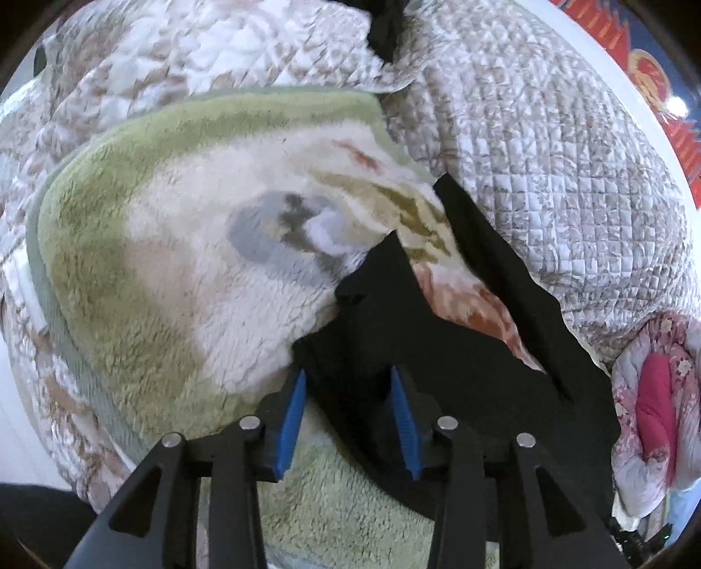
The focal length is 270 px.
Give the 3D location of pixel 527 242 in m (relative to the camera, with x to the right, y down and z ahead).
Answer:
(0.344, -0.112, 0.419)

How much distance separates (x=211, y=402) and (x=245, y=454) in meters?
0.043

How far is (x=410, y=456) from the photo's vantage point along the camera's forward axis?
0.072 m

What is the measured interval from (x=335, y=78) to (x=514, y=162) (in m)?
0.333

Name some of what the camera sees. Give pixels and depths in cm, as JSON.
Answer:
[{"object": "fleecy green-edged blanket", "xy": [145, 271], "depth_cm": 10.7}]

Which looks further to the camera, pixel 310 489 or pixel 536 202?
pixel 536 202

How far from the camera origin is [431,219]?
0.896 ft

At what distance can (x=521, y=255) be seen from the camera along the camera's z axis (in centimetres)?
43.9

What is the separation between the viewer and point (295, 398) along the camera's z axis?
0.094 meters

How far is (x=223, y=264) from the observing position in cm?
13.1

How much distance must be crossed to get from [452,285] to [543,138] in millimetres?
376

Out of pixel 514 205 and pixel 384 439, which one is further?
pixel 514 205

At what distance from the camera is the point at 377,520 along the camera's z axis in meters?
0.105

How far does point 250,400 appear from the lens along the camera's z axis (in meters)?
0.103

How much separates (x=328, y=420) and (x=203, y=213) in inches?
5.32

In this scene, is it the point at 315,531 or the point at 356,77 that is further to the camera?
the point at 356,77

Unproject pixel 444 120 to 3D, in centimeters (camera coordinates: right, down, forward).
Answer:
(16.5, -30.4, 35.4)

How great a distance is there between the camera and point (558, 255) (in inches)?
15.88
